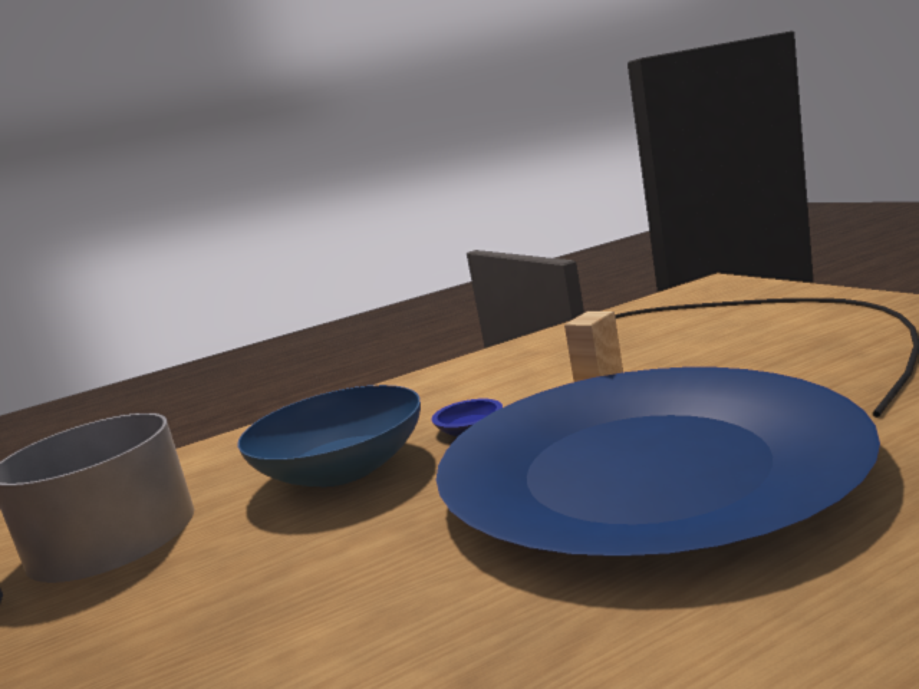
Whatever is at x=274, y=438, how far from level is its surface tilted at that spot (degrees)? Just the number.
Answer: 52
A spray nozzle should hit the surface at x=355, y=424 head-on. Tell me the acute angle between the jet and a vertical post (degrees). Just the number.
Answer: 40
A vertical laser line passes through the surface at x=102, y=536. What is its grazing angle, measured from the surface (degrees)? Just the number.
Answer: 0
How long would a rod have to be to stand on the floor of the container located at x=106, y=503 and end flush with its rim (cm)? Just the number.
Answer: 5.9
